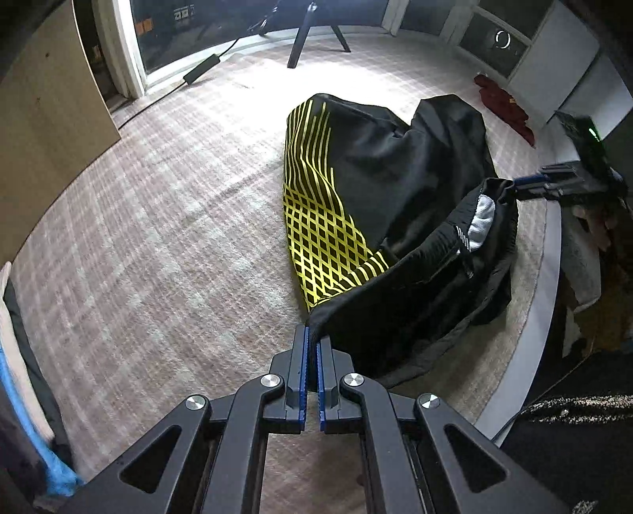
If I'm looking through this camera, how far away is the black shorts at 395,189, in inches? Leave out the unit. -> 9
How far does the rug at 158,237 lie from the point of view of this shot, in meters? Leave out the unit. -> 0.19
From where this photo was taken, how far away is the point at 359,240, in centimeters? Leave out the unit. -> 20
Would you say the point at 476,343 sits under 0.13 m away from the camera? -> nope
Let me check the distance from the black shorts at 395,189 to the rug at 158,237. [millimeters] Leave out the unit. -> 230
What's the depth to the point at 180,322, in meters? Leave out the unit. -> 0.17
